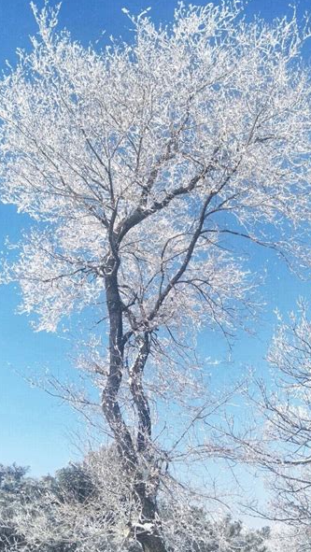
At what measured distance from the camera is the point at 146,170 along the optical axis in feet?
19.2

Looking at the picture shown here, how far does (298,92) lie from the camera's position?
18.8 ft

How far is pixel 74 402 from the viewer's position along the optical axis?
5.46 metres

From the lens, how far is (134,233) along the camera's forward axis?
6.86 m

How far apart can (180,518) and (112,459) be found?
2.82ft

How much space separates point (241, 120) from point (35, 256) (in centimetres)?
275

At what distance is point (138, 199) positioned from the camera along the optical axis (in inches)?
229

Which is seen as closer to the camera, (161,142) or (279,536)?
(161,142)

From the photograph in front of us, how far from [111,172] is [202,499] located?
10.6ft

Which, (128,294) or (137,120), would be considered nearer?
(137,120)

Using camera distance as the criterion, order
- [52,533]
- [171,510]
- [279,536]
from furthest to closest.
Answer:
[279,536] > [52,533] > [171,510]

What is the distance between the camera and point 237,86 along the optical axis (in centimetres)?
572

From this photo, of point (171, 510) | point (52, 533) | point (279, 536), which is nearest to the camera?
point (171, 510)

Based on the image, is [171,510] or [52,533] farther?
[52,533]

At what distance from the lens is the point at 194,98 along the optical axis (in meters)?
5.65

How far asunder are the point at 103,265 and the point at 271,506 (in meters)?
3.48

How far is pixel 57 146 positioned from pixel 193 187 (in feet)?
4.76

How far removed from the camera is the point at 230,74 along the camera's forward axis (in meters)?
5.64

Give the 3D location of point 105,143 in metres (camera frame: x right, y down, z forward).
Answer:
(-0.49, -1.29, 5.59)

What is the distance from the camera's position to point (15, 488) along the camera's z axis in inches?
431

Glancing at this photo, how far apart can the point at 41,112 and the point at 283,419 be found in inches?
156

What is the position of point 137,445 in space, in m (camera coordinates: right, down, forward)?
(-0.16, 1.52, 5.15)

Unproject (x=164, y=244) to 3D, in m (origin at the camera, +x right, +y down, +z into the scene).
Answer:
(0.11, -0.36, 6.48)
